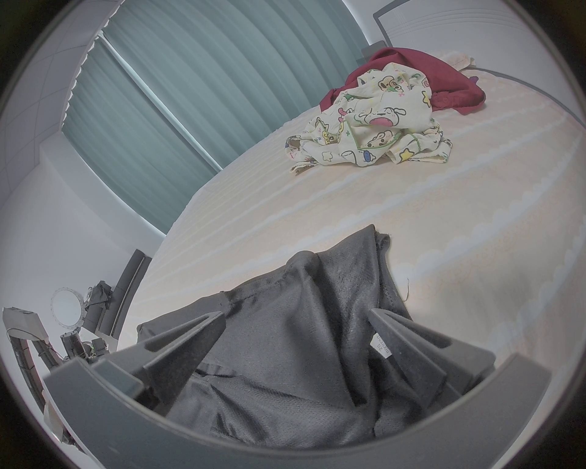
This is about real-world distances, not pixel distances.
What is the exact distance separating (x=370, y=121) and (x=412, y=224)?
14.9 centimetres

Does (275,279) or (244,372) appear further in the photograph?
(275,279)

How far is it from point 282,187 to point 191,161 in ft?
5.332

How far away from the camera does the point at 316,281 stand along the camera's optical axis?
0.456 feet

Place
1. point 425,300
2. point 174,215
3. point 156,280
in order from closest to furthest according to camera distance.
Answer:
1. point 425,300
2. point 156,280
3. point 174,215

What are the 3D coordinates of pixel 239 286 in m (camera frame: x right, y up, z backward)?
(-0.070, -0.068, -0.197)

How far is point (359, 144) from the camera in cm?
19.8

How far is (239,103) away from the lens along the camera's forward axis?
107.5cm

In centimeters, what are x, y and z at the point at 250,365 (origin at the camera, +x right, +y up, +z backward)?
(-3.7, -11.5, -11.3)

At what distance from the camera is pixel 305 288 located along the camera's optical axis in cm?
13.0

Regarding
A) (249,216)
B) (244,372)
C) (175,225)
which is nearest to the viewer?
(244,372)

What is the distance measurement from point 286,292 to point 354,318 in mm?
70

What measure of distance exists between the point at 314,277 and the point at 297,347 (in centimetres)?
6.1

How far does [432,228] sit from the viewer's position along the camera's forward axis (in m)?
0.114

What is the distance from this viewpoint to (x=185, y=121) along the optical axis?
109.6 centimetres

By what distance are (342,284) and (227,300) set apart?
0.144 meters

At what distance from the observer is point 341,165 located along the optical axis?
9.92 inches

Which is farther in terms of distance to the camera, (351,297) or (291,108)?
(291,108)

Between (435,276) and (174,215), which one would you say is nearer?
(435,276)

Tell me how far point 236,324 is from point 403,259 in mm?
177

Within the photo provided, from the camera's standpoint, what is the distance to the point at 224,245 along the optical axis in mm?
312

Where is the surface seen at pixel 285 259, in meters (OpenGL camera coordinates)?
(-0.009, -0.031, -0.194)

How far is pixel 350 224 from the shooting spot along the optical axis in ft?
0.560
